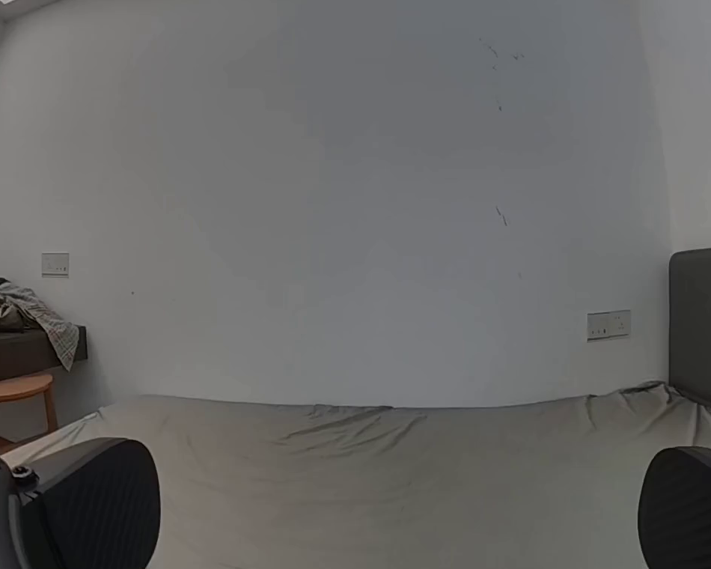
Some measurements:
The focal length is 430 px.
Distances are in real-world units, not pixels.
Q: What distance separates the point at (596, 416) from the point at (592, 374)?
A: Close to 25 cm.
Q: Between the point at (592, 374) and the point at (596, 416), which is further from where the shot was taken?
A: It's the point at (592, 374).
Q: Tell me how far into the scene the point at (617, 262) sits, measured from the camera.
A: Its depth is about 133 cm.
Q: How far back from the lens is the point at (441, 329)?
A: It's 141 cm away.
